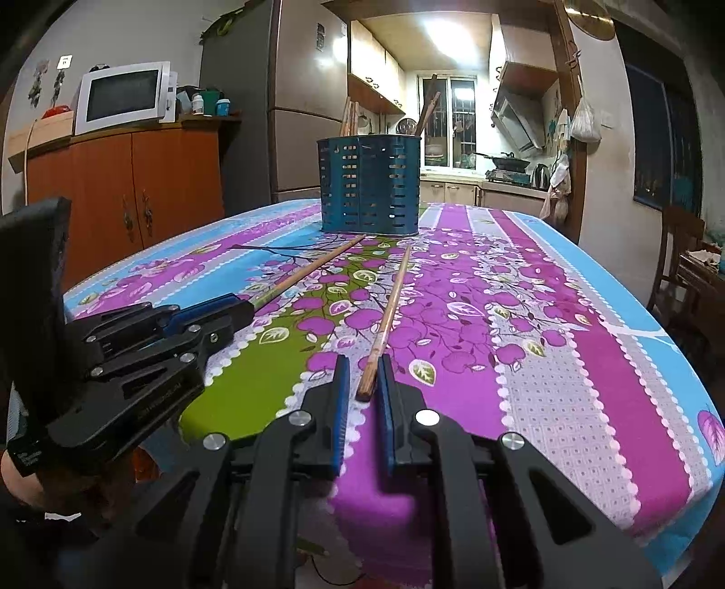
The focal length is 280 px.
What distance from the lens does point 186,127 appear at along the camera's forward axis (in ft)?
2.435

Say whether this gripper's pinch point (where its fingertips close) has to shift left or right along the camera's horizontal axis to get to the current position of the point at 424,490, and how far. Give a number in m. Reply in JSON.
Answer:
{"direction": "right", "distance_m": 0.020}

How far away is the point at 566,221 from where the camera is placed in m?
1.211

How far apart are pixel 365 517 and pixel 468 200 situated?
323.8 centimetres

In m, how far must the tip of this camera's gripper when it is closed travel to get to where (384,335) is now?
0.033

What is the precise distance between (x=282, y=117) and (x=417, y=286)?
103.2 centimetres

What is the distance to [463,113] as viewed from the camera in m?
2.869

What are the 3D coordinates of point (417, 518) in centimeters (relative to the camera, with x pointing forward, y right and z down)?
(6.8, 1.7, 7.0)

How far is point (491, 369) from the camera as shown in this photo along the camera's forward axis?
0.431 feet

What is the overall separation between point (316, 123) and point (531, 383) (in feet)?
4.280

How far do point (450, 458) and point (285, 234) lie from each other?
0.405 m

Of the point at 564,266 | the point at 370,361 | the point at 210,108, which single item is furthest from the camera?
the point at 210,108

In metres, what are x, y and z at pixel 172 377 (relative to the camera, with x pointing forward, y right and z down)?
(0.094, -0.081, 0.033)

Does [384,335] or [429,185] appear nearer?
[384,335]

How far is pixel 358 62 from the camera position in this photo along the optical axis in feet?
5.374

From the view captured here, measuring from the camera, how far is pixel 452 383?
0.125 meters

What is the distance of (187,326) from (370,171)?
0.970 feet

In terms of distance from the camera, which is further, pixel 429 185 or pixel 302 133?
pixel 429 185

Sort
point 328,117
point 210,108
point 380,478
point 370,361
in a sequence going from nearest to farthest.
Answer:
point 380,478 < point 370,361 < point 210,108 < point 328,117

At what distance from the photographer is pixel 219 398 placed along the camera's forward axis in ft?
0.375

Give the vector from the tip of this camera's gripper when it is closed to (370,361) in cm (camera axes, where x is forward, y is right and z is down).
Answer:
(0.7, 0.2, -0.6)

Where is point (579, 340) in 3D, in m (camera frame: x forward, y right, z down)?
(0.144, 0.145, 0.027)

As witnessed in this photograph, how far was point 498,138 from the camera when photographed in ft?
8.911

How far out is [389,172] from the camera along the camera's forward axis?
0.332 meters

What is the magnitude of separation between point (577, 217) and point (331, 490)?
164.1 centimetres

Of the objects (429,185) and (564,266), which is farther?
(429,185)

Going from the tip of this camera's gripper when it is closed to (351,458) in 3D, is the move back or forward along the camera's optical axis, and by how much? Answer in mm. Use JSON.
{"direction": "back", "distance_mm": 39}
